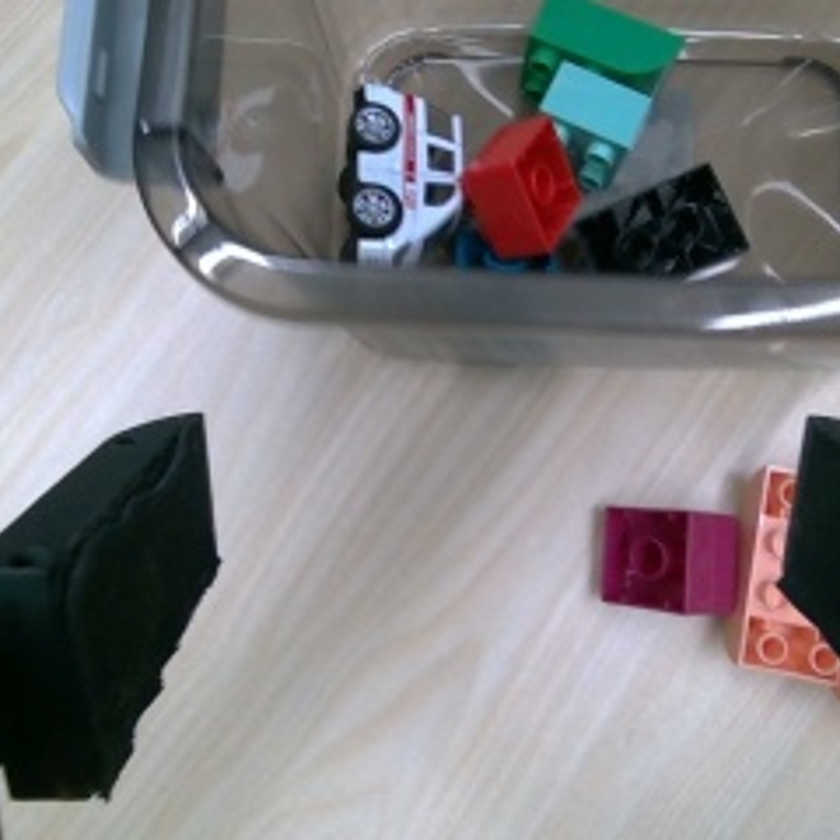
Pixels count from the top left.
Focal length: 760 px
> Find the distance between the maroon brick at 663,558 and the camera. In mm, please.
Approx. 237 mm
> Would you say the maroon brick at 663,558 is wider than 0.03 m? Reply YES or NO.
YES
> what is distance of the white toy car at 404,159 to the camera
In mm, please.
Approx. 233 mm
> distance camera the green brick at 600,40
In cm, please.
Approx. 24.4 cm
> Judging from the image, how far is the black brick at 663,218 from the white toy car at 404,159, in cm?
Approx. 8.4 cm
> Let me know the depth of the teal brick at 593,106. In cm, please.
Approx. 24.1 cm
